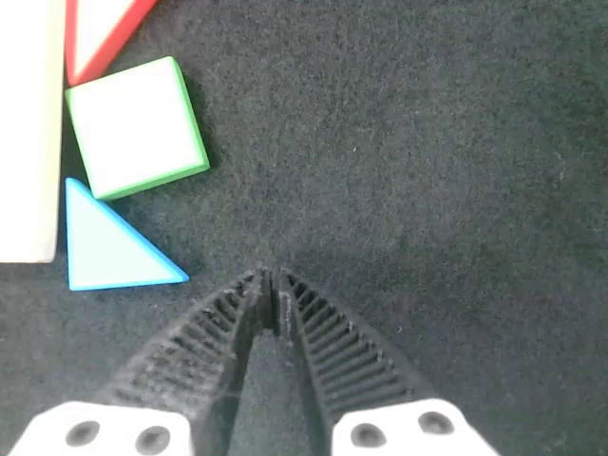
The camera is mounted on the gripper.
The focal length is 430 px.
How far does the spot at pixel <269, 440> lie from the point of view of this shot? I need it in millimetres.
Approximately 133 mm.
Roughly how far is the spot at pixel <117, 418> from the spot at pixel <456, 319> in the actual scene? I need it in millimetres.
Approximately 99 mm.
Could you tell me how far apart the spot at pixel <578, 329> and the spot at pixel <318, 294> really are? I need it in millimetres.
Approximately 84 mm.
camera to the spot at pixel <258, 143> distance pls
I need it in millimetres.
Approximately 135 mm.
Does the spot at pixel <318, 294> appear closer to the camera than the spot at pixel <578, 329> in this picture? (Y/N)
Y.
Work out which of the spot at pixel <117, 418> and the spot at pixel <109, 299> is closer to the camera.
The spot at pixel <117, 418>.
